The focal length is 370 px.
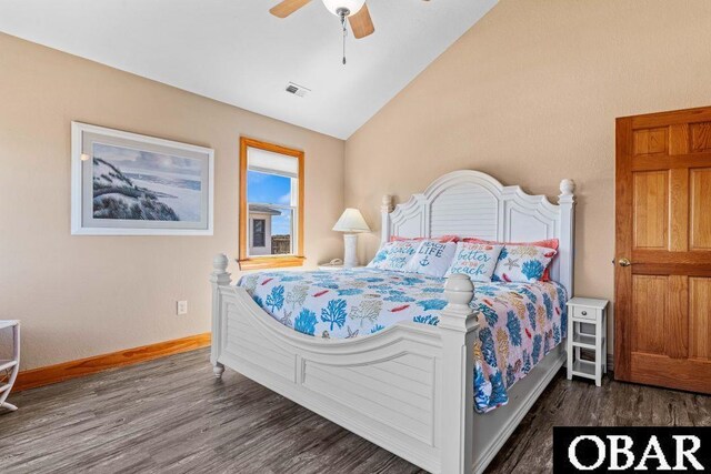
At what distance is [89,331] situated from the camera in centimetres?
293

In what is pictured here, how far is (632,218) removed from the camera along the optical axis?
9.07ft

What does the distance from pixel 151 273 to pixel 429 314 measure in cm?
262

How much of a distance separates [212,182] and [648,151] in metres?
3.63

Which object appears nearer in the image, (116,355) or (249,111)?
(116,355)

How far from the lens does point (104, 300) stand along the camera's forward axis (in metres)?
3.01

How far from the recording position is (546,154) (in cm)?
337

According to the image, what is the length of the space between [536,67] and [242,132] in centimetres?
290

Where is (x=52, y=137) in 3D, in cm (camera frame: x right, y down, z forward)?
(-222, -73, 274)

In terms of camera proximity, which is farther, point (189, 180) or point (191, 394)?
point (189, 180)

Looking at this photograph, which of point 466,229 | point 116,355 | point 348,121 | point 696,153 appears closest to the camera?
point 696,153

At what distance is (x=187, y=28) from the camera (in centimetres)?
285

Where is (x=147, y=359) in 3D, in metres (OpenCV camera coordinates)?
(-1.80, 1.06, 3.23)

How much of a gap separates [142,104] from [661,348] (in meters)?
4.48

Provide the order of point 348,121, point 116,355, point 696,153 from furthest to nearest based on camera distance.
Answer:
point 348,121 > point 116,355 > point 696,153

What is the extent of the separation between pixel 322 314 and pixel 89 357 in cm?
211

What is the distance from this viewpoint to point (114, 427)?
84.4 inches

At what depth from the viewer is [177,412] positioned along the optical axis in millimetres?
2328

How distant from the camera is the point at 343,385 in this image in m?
2.04

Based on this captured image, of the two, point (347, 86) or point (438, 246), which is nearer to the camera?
point (438, 246)

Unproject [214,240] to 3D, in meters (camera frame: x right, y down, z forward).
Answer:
(-1.39, 0.03, 3.70)

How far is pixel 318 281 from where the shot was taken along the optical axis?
2582 millimetres

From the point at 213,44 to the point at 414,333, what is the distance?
2.82 m
